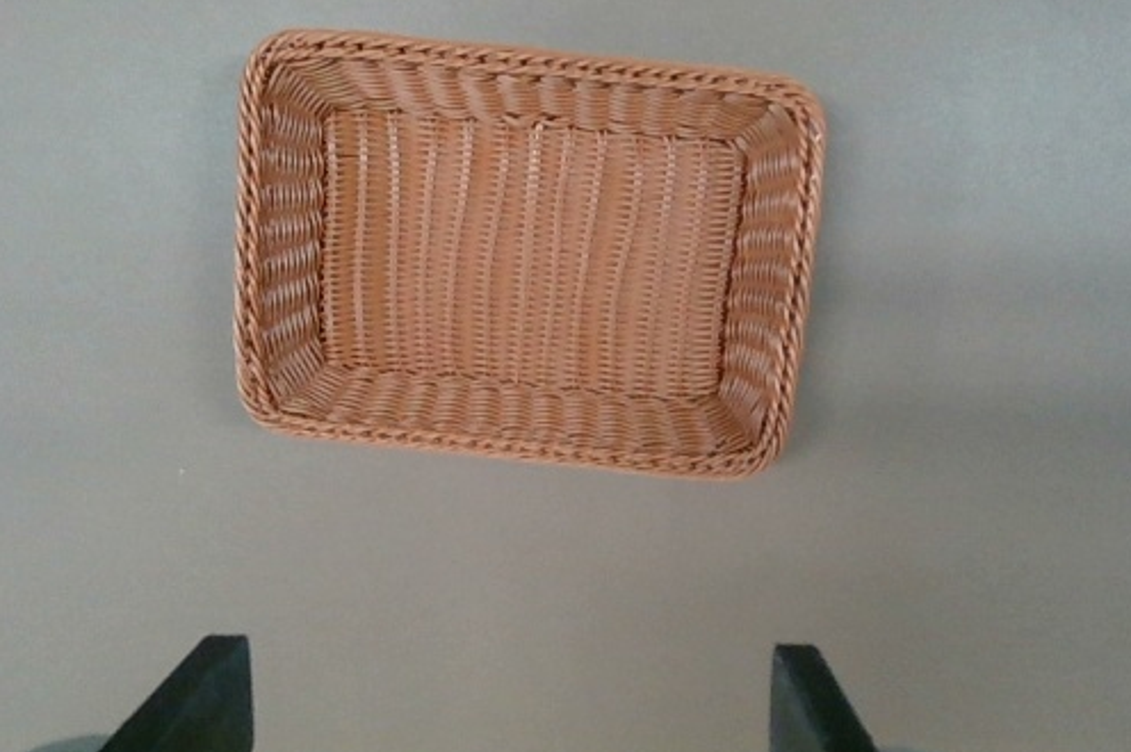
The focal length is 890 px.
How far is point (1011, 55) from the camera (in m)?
0.563
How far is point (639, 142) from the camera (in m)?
0.572
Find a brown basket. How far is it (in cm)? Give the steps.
Location: (511, 251)
Edges: (237, 226), (809, 282)
Span in pixels = √((809 − 237)² + (282 − 226)²) = 575 px
True span ≈ 34.7 cm
Distance from the camera = focal length × true span / span in pixels = 890 × 34.7 / 575 = 53.7 cm
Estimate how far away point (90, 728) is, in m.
0.659
